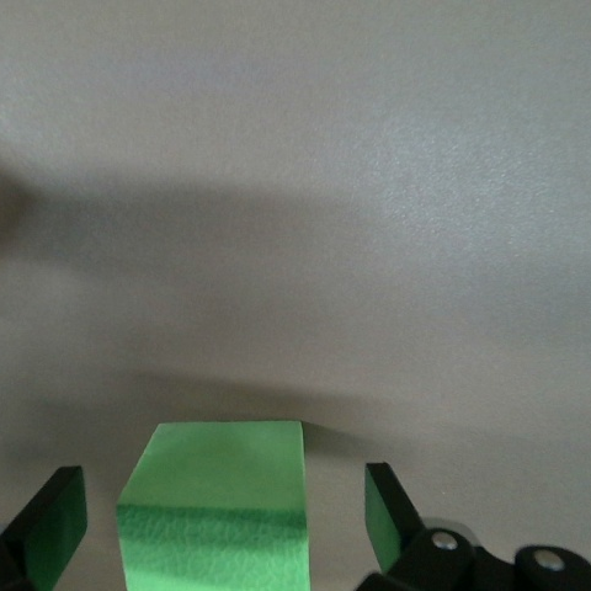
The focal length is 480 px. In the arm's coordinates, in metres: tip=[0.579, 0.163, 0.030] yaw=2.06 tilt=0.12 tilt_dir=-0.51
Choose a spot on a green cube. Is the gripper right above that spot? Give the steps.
Green cube: at (216, 505)
Spot straight below the gripper: (226, 470)
Offset right in the image ≈ 0.001 m
Offset up in the image ≈ 0.005 m (measured in the arm's xy plane; from this camera angle, the point appears below the landing spot)
Image right, in the arm's axes = (cos(yaw), sin(yaw)) = (cos(2.06), sin(2.06)) = (-0.470, 0.883)
Image up, in the arm's axes = (-sin(yaw), cos(yaw)) = (-0.883, -0.470)
Move = offset right × image right + offset up × image up = 0.001 × (-0.470, 0.883) + 0.005 × (-0.883, -0.470) = (-0.005, -0.001) m
Target = tip + move = (0.579, 0.163) + (-0.005, -0.001) = (0.574, 0.162) m
Length of the move = √((-0.005)² + (-0.001)²) = 0.005 m
Lined up (within 0.02 m)? 0.005 < 0.02, so yes
